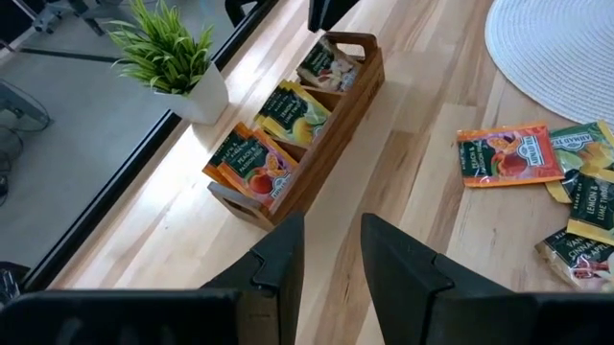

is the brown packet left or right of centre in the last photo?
right

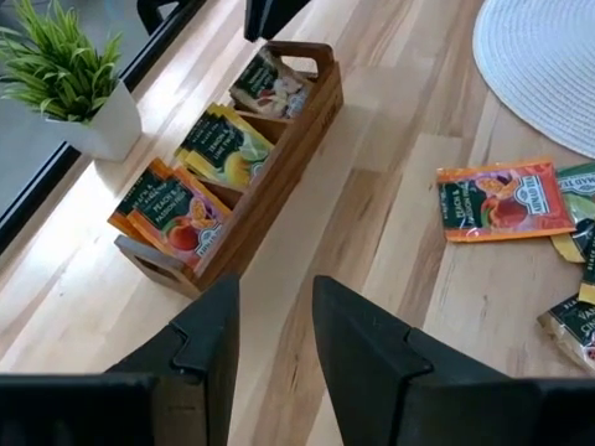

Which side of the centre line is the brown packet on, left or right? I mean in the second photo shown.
right

